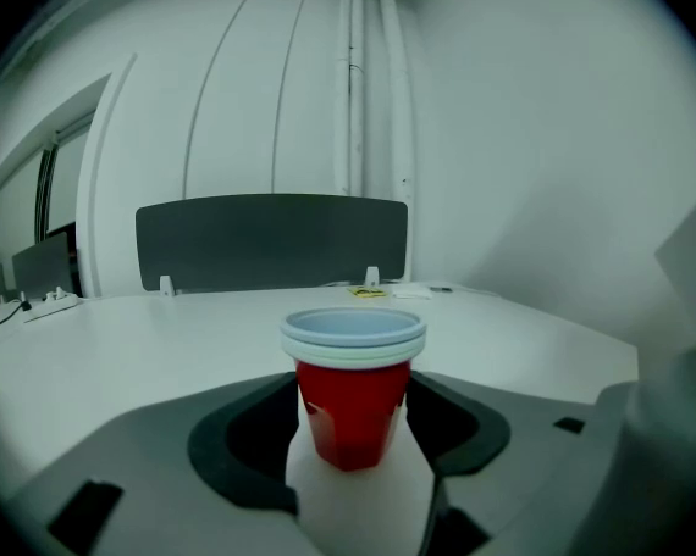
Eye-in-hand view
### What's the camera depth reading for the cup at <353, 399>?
~64mm.

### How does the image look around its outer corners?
The corners are darkened, as if seen through a wide-angle lens.

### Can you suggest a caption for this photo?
A gripper holds a stack of colourful cups above a white table in a plain white room.

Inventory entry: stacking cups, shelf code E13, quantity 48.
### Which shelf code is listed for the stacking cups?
The stacking cups are listed under shelf code E13.

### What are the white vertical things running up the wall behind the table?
Pipes

